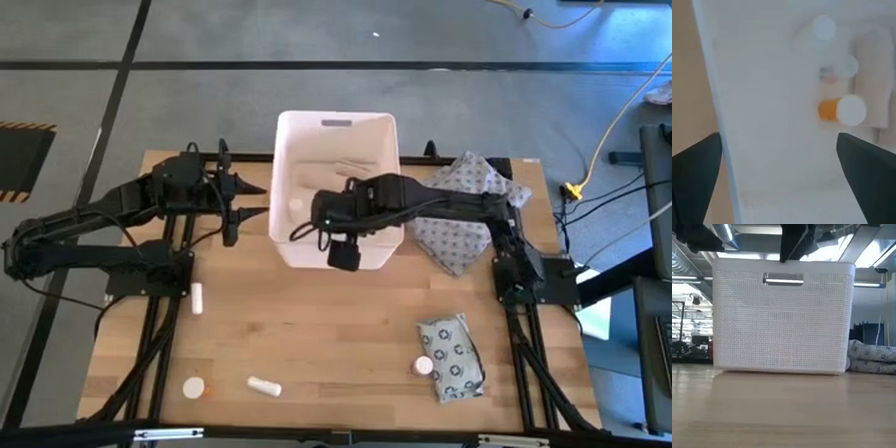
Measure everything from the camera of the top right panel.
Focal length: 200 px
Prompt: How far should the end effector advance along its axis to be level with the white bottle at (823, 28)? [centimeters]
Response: Around 20.9 cm to go.

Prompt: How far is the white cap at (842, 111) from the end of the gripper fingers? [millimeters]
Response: Estimated at 214 mm.

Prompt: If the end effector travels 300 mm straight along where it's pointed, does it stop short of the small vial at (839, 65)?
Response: No.

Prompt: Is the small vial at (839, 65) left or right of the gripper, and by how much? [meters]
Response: Should be 0.126 m to the right.

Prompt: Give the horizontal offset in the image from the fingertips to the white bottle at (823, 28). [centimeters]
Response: Maybe 8.1 cm to the right.

